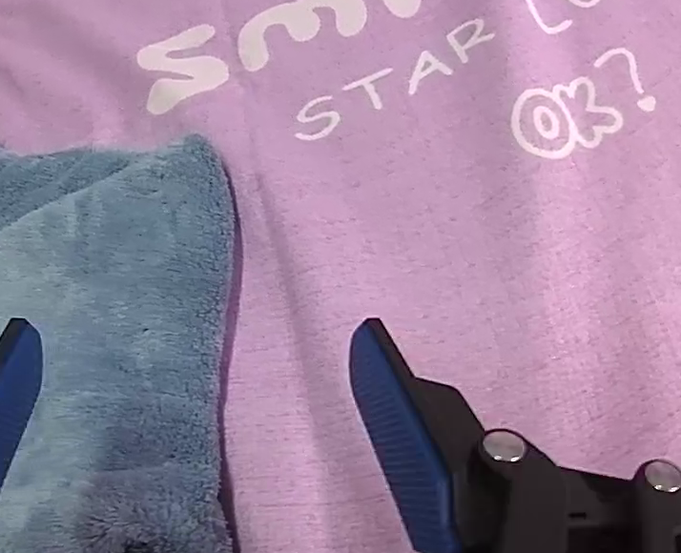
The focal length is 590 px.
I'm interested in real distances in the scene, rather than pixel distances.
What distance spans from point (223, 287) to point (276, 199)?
0.132ft

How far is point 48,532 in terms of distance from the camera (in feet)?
0.43

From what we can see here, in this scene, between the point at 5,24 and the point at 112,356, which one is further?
the point at 5,24

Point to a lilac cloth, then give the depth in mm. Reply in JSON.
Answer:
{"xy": [633, 282], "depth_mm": 149}

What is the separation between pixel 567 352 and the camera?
0.15 m

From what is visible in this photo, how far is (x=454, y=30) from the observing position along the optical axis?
219 millimetres

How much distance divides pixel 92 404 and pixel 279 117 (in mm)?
133

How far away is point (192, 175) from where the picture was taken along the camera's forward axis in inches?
7.75

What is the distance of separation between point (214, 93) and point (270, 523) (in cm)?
18.3

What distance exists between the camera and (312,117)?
22.0 cm

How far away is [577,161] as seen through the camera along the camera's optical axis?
17.2cm

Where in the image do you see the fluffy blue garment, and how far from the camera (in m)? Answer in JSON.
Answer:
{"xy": [96, 323], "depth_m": 0.173}

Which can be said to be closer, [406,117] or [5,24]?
[406,117]

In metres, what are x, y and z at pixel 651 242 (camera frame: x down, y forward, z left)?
(-0.006, 0.152, -0.091)

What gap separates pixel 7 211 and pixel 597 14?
0.26m

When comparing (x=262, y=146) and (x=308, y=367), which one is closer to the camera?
(x=308, y=367)

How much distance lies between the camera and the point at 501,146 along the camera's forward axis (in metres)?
0.18

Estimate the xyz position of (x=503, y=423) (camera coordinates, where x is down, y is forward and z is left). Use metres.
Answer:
(0.038, 0.144, -0.043)

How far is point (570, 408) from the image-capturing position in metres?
0.14
